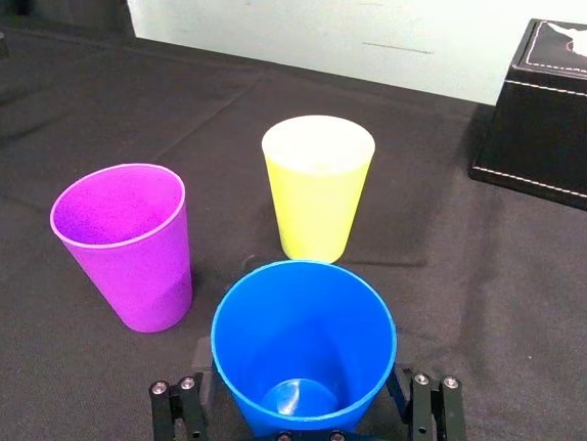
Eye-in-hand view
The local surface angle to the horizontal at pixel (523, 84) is 88 deg.
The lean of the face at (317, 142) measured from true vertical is 14 deg.
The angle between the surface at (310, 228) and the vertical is 6 deg.
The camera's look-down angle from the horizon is 42 deg.
